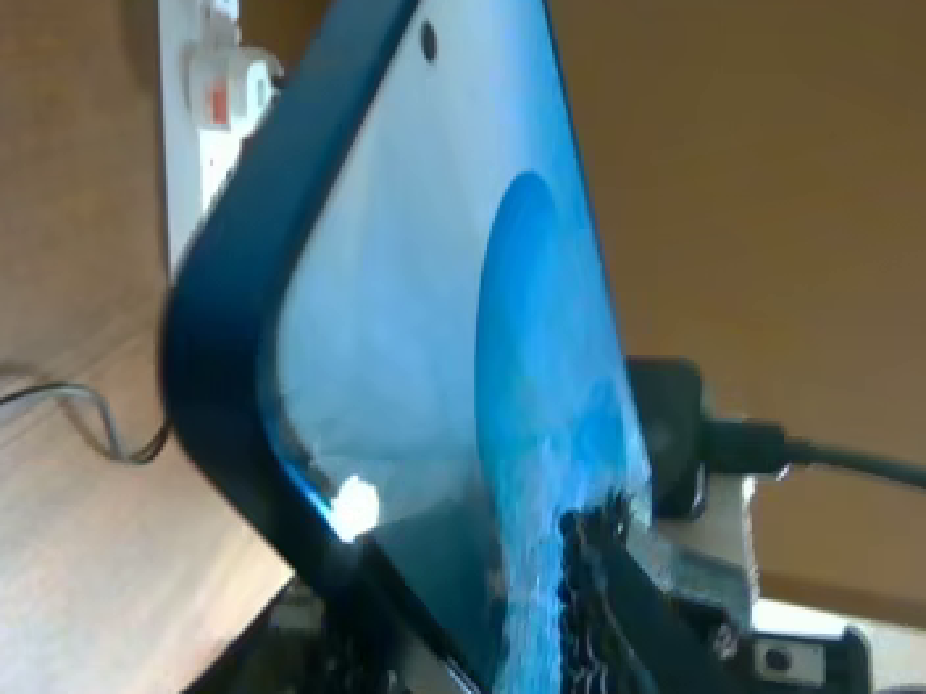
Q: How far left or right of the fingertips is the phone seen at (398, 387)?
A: left: 7 millimeters
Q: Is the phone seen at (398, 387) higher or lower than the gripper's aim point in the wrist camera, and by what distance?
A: up: 28 millimeters
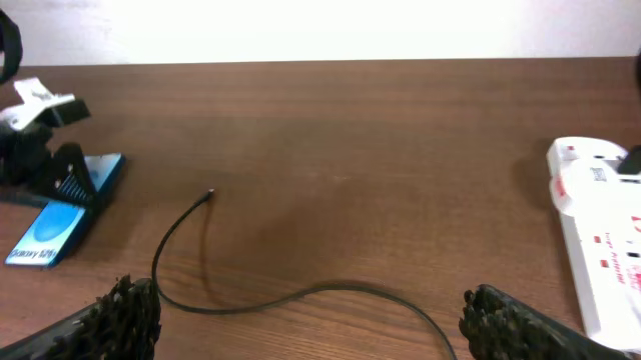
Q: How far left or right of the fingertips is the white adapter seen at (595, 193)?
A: right: 235 millimeters
